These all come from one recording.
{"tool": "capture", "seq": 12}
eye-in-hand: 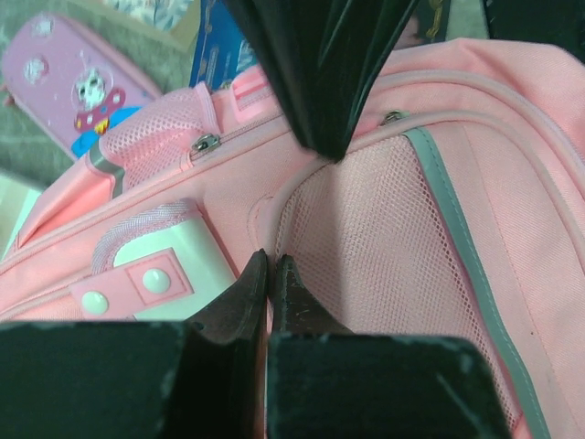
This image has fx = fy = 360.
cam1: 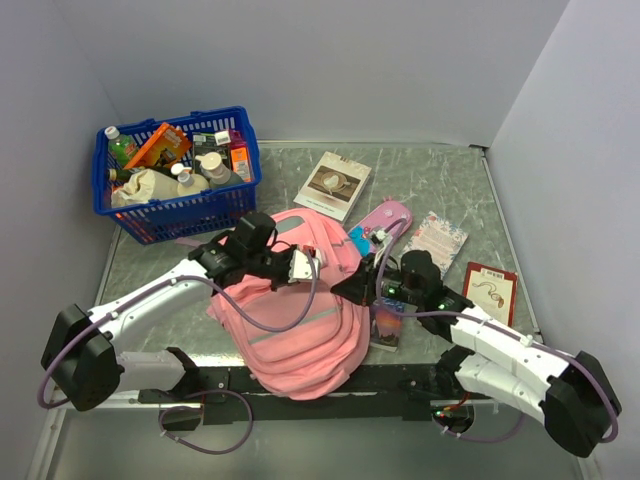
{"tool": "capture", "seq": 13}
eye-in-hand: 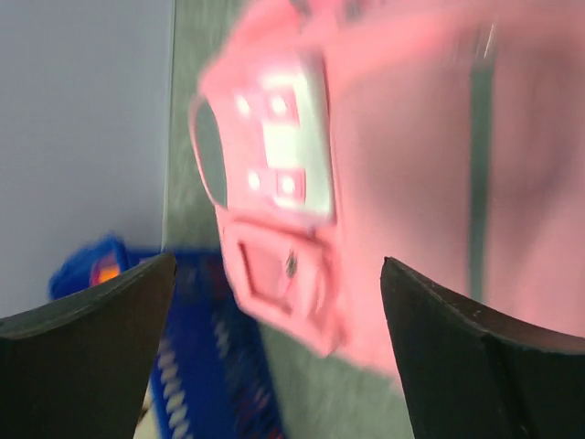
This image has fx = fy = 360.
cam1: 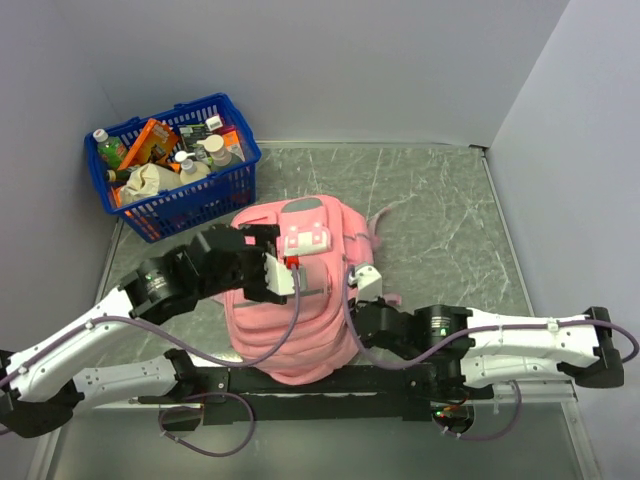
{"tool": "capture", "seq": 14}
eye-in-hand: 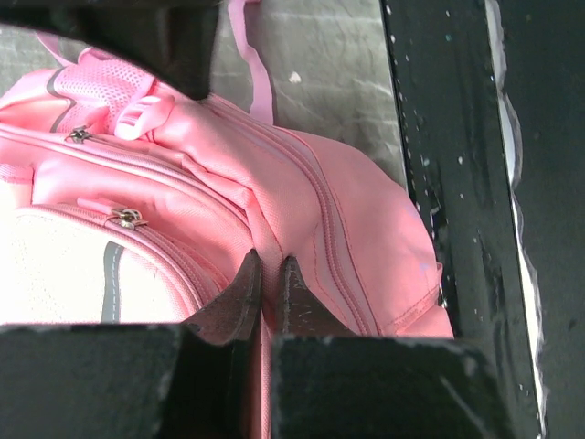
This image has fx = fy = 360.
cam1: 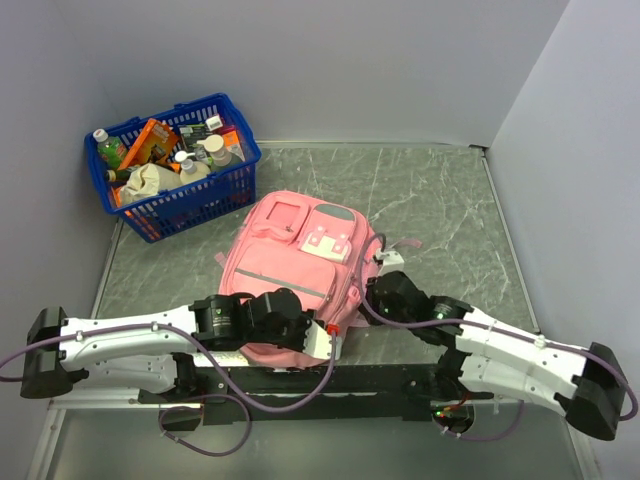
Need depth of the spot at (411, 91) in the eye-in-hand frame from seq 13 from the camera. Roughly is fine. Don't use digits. twenty centimetres
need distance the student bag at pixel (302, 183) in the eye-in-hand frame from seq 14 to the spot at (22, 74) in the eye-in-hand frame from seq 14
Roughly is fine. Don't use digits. forty-four centimetres
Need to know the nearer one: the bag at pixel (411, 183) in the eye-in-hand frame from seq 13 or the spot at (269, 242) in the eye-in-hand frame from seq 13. the bag at pixel (411, 183) in the eye-in-hand frame from seq 13
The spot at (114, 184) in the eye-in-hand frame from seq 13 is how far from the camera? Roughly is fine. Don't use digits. sixty-seven centimetres
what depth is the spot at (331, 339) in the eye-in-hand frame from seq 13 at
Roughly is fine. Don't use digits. twenty-nine centimetres
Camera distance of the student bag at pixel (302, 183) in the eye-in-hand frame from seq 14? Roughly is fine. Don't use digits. seventeen centimetres
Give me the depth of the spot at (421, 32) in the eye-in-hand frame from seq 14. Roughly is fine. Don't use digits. twenty-five centimetres
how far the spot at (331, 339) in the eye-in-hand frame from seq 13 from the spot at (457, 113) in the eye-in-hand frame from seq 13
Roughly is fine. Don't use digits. nineteen centimetres
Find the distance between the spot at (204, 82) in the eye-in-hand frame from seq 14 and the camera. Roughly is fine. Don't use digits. twenty-one centimetres
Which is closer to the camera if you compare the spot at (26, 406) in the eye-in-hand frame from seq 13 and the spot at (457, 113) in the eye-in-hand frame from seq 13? the spot at (26, 406) in the eye-in-hand frame from seq 13
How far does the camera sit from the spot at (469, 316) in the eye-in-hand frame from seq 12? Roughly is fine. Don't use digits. sixteen centimetres
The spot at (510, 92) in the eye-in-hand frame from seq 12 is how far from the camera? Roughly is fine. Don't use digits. seventeen centimetres
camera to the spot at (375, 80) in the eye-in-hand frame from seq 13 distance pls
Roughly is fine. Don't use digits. twenty-one centimetres
